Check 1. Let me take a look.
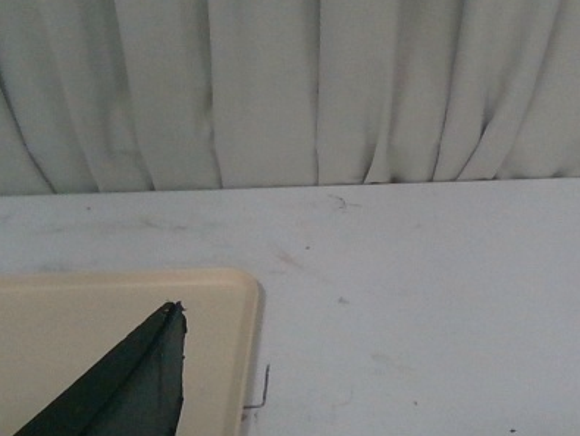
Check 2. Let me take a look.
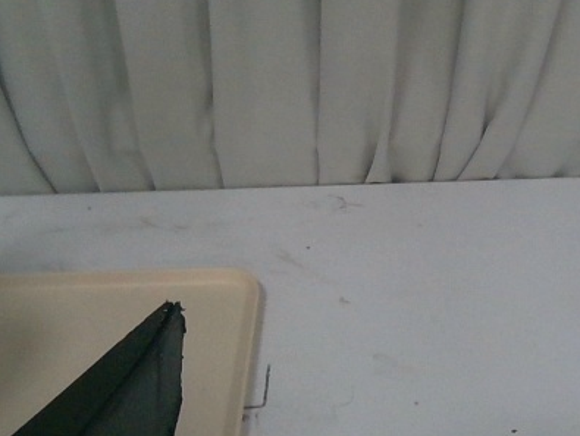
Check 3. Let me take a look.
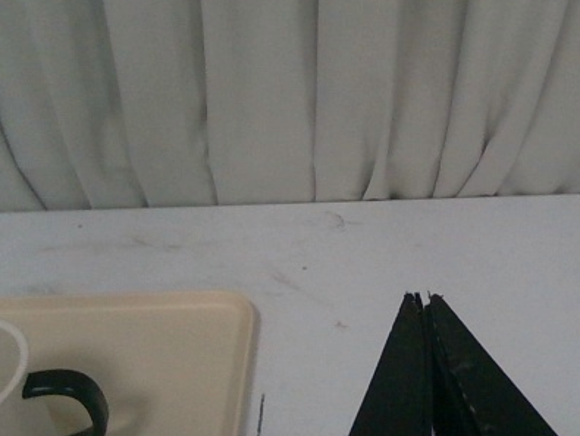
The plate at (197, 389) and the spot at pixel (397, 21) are 31.3cm apart.
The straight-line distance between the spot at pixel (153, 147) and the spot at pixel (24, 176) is 14.2cm.
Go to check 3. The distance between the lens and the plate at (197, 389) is 42.3cm.
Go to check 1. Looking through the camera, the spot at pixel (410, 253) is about 52.1cm away.
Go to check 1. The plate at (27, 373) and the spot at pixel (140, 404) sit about 40.2cm from each other.
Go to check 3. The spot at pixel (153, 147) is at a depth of 55.6cm.
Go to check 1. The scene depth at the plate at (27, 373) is 44.2cm.
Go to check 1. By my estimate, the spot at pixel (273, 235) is 55.6cm from the camera.
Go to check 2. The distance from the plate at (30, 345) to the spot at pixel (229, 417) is 17.3cm.
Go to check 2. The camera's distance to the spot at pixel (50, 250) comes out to 56.2cm.
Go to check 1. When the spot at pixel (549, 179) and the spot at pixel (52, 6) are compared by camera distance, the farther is the spot at pixel (549, 179).
